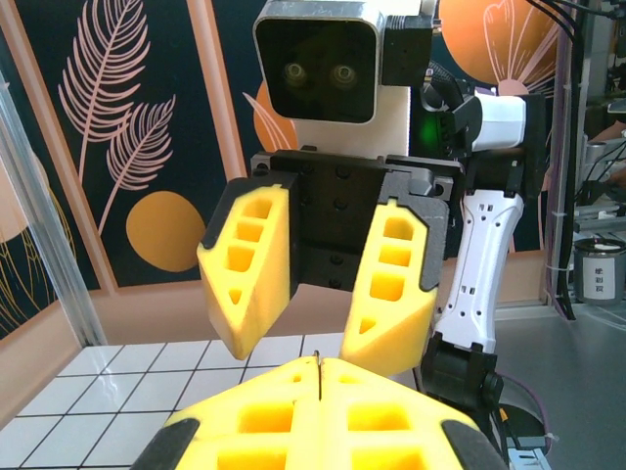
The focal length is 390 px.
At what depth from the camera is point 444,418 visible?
64mm

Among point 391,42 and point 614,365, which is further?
point 614,365

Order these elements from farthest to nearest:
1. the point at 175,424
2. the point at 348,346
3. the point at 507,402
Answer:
1. the point at 507,402
2. the point at 348,346
3. the point at 175,424

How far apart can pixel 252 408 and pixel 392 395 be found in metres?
0.03

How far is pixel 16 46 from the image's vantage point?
709mm

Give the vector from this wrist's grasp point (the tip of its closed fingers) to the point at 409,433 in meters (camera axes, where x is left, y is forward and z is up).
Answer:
(-0.014, -0.033, 0.003)

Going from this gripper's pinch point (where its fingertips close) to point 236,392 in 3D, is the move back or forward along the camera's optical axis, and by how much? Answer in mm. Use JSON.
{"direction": "back", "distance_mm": 20}

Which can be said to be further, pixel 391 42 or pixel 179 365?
pixel 179 365

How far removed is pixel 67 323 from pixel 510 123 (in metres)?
0.95

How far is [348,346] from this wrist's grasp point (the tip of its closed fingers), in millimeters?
21

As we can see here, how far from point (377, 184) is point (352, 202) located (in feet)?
0.05

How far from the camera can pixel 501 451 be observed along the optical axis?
1.558 ft

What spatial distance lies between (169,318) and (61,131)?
0.45m

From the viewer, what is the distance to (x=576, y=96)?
60.6 centimetres

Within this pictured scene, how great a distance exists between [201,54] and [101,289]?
0.56m

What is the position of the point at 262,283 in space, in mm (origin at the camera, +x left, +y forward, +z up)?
(17, 136, -16)

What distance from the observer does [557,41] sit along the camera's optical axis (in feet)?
2.02

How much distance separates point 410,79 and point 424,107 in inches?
5.15

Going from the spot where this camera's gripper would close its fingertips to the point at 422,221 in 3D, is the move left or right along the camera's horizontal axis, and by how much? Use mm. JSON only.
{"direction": "right", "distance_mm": 39}

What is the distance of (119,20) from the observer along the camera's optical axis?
677 millimetres

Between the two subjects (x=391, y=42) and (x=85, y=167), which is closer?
(x=391, y=42)

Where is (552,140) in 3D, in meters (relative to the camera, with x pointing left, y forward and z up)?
(-0.416, 0.662, 0.167)

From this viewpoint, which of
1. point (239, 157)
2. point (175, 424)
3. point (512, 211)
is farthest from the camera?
point (239, 157)

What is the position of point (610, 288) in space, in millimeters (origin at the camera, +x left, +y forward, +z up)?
(-550, 703, -94)

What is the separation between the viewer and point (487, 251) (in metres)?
0.46

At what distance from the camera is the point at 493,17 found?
617mm

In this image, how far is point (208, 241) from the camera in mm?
140
